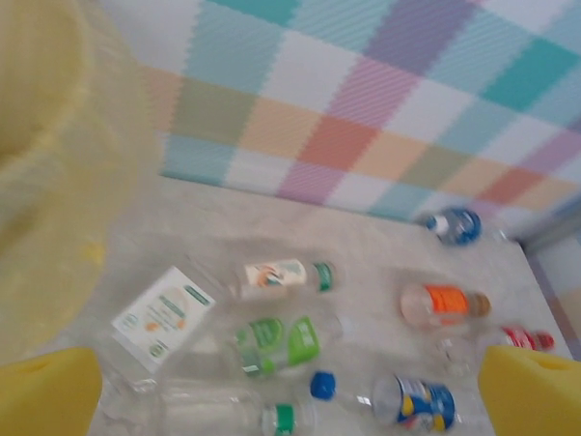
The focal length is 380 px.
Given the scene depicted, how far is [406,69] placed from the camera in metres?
0.44

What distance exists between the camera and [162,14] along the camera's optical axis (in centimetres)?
35.5

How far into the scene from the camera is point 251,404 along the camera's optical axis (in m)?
0.37

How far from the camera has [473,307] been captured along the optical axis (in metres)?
0.59

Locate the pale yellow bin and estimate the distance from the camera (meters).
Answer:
[41, 184], 0.157 meters

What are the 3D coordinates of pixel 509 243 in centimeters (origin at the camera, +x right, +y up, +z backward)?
(45.8, -5.3, -79.3)

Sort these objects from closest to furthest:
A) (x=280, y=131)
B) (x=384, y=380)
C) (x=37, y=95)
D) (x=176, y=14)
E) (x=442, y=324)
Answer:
1. (x=37, y=95)
2. (x=176, y=14)
3. (x=384, y=380)
4. (x=280, y=131)
5. (x=442, y=324)

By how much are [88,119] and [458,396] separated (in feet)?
1.87

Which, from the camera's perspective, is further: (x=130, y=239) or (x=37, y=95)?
(x=130, y=239)

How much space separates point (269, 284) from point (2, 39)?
12.58 inches

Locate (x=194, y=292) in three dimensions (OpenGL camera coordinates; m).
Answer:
(-0.103, -0.080, -0.403)

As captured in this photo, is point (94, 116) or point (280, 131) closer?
point (94, 116)

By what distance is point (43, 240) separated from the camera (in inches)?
7.38

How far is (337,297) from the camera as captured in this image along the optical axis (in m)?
0.54

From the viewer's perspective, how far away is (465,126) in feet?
1.73

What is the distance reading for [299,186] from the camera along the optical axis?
59.3cm

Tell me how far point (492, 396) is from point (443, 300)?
48.2cm

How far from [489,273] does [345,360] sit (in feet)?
1.26
